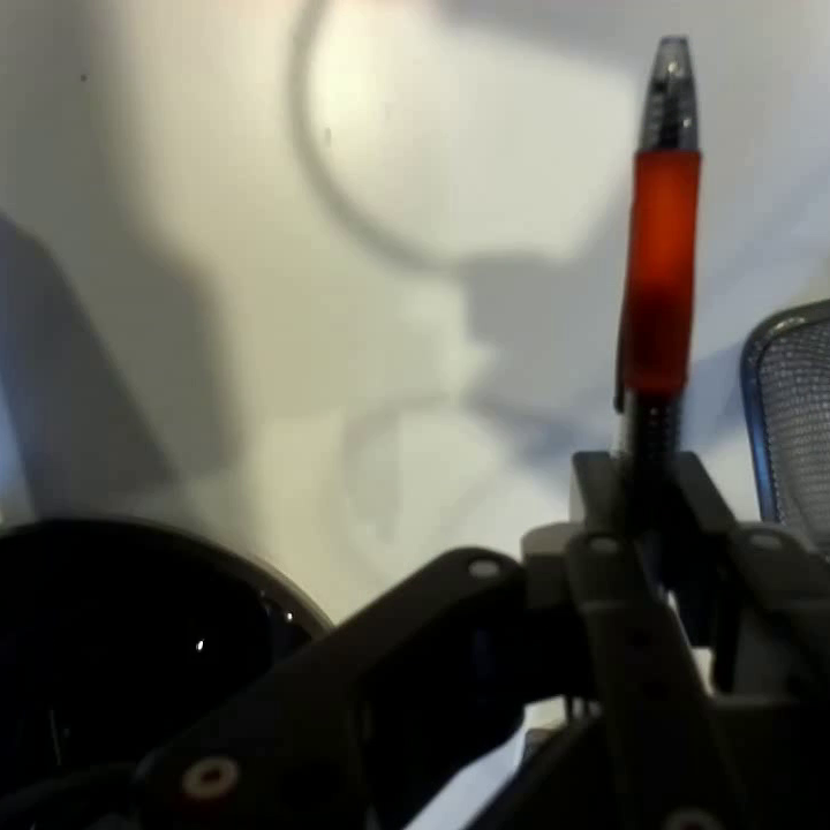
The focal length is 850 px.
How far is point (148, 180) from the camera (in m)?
0.256
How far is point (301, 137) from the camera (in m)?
0.252
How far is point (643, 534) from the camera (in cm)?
15.5
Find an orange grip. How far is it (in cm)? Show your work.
Position in the image: (664, 203)
Opposite edges: (651, 393), (669, 151)
Size in pixels = sqrt((669 - 651)**2 + (393 - 151)**2) = 243 px
Physical size ~ 3.9 cm
Depth = focal length * physical size / size in pixels = 850 * 3.9 / 243 = 13.6 cm
